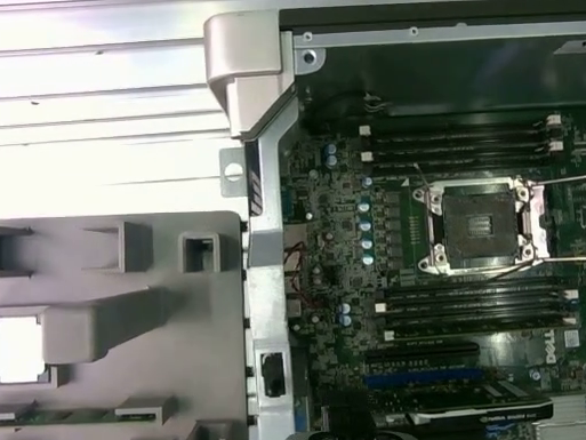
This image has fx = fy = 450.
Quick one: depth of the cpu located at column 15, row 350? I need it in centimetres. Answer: 35.7
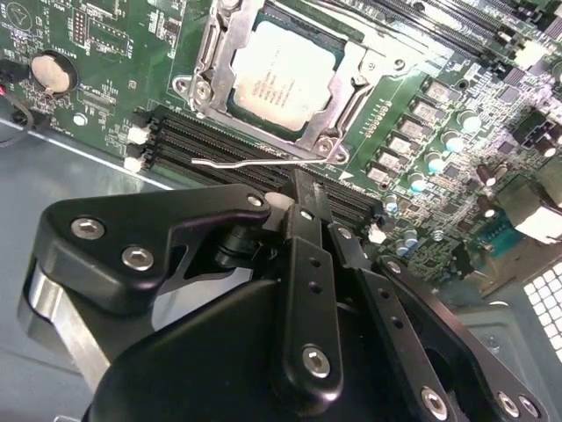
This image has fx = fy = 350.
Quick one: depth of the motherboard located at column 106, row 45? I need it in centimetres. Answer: 17.7
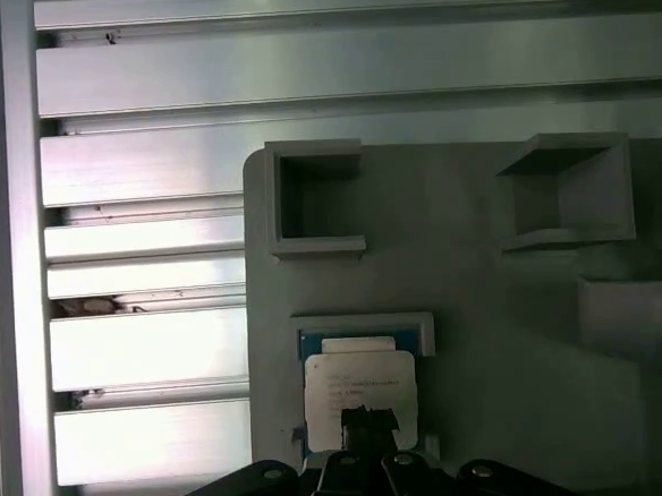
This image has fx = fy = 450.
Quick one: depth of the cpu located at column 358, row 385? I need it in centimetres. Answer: 17.1
